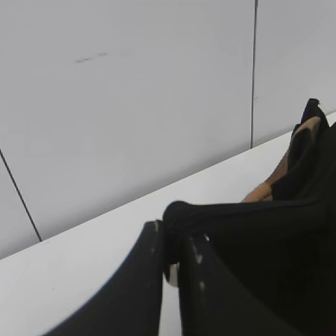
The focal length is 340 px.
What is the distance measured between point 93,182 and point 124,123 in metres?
0.102

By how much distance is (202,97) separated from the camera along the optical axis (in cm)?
53.3

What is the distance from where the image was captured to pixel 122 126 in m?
0.485

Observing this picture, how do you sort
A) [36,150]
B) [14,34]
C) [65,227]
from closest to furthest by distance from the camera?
1. [14,34]
2. [36,150]
3. [65,227]

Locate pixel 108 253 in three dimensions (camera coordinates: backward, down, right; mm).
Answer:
(-462, 113, -79)

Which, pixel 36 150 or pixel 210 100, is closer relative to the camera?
pixel 36 150

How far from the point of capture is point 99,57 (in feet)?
1.368

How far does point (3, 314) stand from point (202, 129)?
37.7 centimetres

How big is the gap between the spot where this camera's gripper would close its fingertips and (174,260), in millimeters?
13

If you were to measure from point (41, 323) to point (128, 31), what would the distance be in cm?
35.3

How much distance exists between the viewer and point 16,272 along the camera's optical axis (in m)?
0.452

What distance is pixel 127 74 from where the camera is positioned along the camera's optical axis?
44.8 centimetres

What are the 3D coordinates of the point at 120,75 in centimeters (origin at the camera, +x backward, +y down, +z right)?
(-44.4, -12.0, -6.1)

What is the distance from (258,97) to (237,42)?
0.393 ft

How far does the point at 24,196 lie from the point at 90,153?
4.09 inches

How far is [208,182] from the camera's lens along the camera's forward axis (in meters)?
0.559

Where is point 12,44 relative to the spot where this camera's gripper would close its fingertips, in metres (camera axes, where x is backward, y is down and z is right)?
(-0.240, -0.162, -0.166)

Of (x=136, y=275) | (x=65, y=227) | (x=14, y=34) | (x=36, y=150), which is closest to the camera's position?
(x=136, y=275)

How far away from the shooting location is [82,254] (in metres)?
0.465

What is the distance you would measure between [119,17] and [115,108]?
0.116 metres

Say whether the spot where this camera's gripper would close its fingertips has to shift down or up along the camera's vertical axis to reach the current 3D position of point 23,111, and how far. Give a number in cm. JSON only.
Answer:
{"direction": "up", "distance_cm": 9.8}

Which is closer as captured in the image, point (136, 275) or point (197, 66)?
point (136, 275)

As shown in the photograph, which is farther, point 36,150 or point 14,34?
point 36,150

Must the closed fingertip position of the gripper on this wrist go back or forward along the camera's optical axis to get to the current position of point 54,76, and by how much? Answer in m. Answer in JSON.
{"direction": "forward", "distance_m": 0.280}

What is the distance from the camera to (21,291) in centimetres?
42.9

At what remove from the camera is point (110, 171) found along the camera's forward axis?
51.6 cm

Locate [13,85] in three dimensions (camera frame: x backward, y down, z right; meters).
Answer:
(-0.383, -0.092, -0.173)
